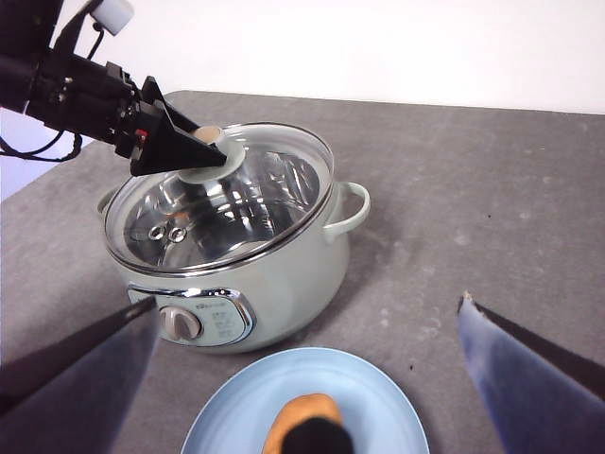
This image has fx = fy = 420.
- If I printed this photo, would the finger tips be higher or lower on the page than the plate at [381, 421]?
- higher
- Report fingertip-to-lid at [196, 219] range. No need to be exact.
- 40 centimetres
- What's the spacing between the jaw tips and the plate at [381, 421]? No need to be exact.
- 28 centimetres
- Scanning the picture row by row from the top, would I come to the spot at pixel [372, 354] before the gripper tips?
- no
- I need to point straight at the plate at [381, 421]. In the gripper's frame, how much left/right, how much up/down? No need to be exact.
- right by 6 centimetres and down by 22 centimetres
